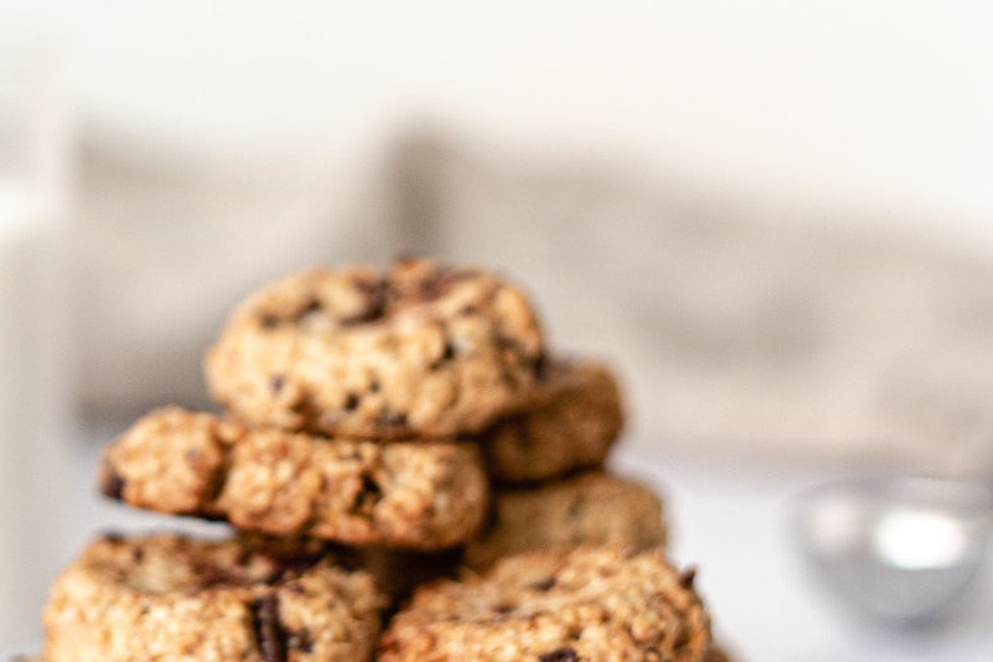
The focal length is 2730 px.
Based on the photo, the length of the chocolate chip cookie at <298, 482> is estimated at 6 cm.
